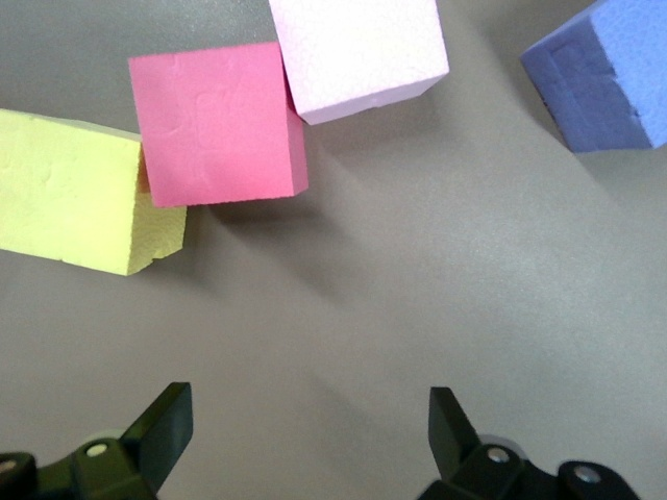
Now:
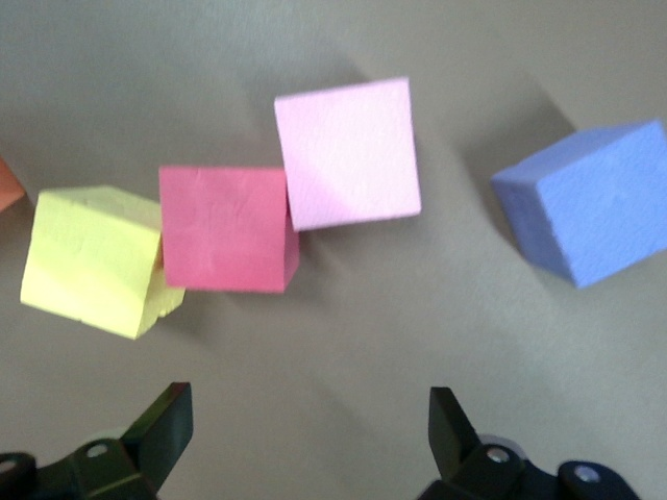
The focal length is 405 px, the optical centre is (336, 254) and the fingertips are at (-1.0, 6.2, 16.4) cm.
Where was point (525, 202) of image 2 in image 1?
[572, 56]
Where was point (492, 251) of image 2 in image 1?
[530, 144]
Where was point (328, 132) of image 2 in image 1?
out of view
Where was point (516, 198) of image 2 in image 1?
[557, 60]
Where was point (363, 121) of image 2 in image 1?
out of view
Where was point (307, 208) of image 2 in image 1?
[311, 84]
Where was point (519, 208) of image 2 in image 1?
[562, 74]
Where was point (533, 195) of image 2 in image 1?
[585, 34]
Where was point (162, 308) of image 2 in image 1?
[157, 247]
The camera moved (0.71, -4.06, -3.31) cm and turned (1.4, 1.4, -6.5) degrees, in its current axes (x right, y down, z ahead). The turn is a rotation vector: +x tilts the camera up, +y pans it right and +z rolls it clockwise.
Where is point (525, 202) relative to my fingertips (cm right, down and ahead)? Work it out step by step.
In image 1: (572, 56)
Lens distortion: small
Corrected for the turn = (572, 56) rotated by (-1.4, -1.4, 6.5) degrees = (576, 97)
Shift in y = 97 - 202 = -105 px
Pixels from centre = 97 - 254 = -157 px
Depth = (focal length * move down - pixels from centre * move ahead) / shift = (405 * (-4.06) - (-157) * (-3.31)) / (-105) = (-1644.3 - 519.67) / (-105) = -2163.97 / (-105) = 20.6 cm
Right of the camera = (x - centre x) * depth / focal length = (525 - 336) * 20.6 / 405 = 9.6 cm
Down from the camera = (y - centre y) * depth / focal length = (202 - 254) * 20.6 / 405 = -2.6 cm
Offset = (right, down, depth) - fingertips = (9.6, -2.6, 20.6) - (-1.0, 6.2, 16.4) = (10.6, -8.8, 4.2) cm
Would the fingertips close on that exact spot? no
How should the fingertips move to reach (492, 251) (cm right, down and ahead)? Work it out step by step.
In image 1: (530, 144)
Lens distortion: small
Corrected for the turn = (530, 144) rotated by (-1.4, -1.4, 6.5) degrees = (527, 177)
Shift in y = 177 - 251 = -74 px
Pixels from centre = 177 - 254 = -77 px
Depth = (focal length * move down - pixels from centre * move ahead) / shift = (405 * (-4.06) - (-77) * (-3.31)) / (-74) = (-1644.3 - 254.87) / (-74) = -1899.17 / (-74) = 25.7 cm
Right of the camera = (x - centre x) * depth / focal length = (492 - 336) * 25.7 / 405 = 9.9 cm
Down from the camera = (y - centre y) * depth / focal length = (251 - 254) * 25.7 / 405 = -0.2 cm
Offset = (right, down, depth) - fingertips = (9.9, -0.2, 25.7) - (-1.0, 6.2, 16.4) = (10.9, -6.4, 9.3) cm
Would the fingertips close on that exact spot? no
